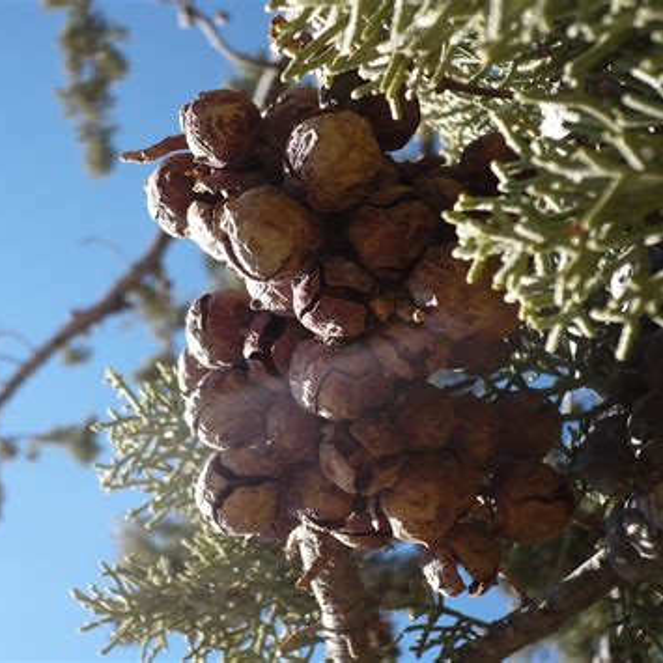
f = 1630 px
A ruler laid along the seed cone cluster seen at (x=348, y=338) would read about 11.0 centimeters.
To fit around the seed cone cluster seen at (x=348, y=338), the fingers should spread 6.7 centimeters.
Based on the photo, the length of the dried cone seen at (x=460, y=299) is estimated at 2.2 centimeters.
